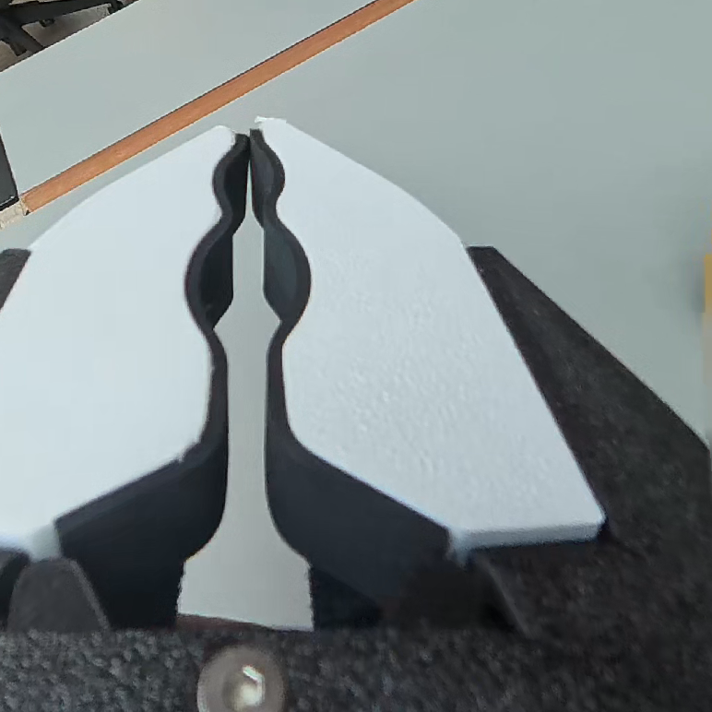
point (222, 65) distance from lens: 35 centimeters
point (640, 593) vs point (706, 129) farther: point (706, 129)
point (260, 8) distance from viewpoint: 37 centimeters
